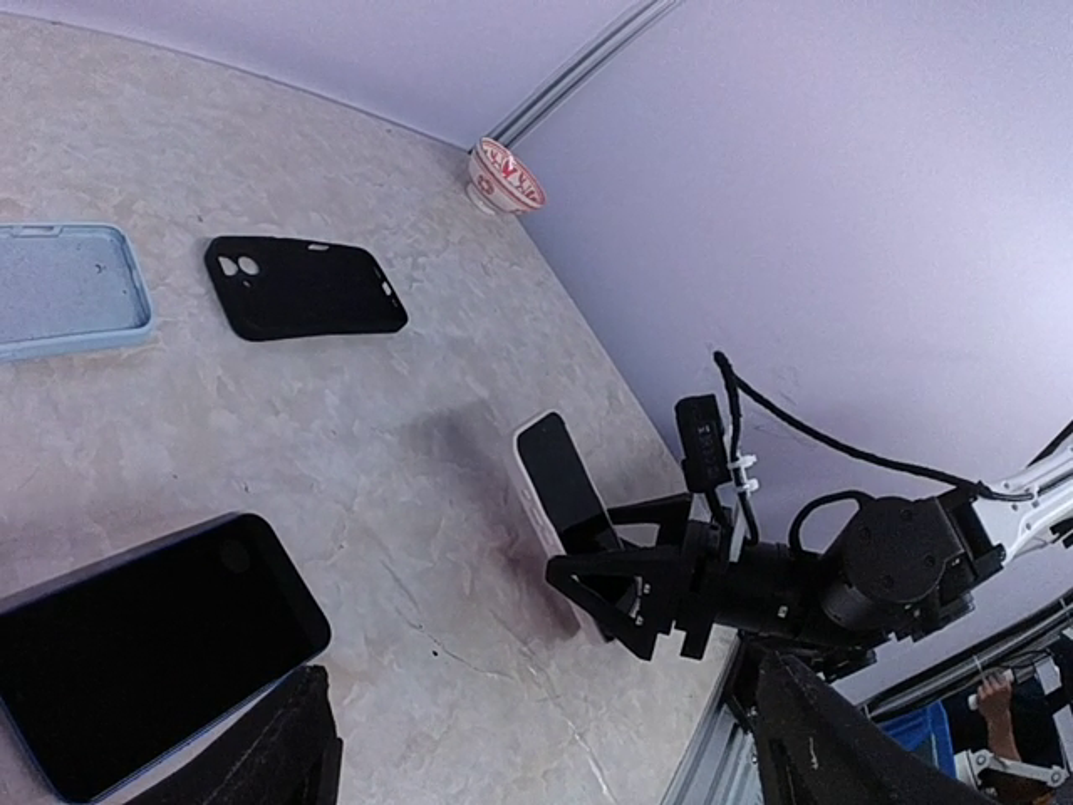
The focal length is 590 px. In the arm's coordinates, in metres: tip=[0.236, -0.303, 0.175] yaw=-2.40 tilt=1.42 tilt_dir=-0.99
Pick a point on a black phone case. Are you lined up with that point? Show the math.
Black phone case: at (307, 289)
Where the gripper would land if lowered straight down: (221, 789)
Error right in the image ~ -0.055 m (measured parallel to the ground, though from here the point appears right of the landing spot)
Error up in the image ~ 0.288 m
Image right, in the arm's axes = (cos(yaw), sin(yaw)) = (cos(-2.40), sin(-2.40)) = (-0.737, -0.675)
Image up, in the arm's axes = (-sin(yaw), cos(yaw)) = (0.675, -0.737)
Move = error right * image right + error up * image up = -0.055 * (-0.737, -0.675) + 0.288 * (0.675, -0.737) = (0.235, -0.175) m
Goal = tip + move = (0.236, -0.303) + (0.235, -0.175) = (0.471, -0.478) m
Distance to move = sqrt(0.235**2 + (-0.175)**2) = 0.293 m
Lined up (within 0.02 m)? 0.293 >= 0.02, so no
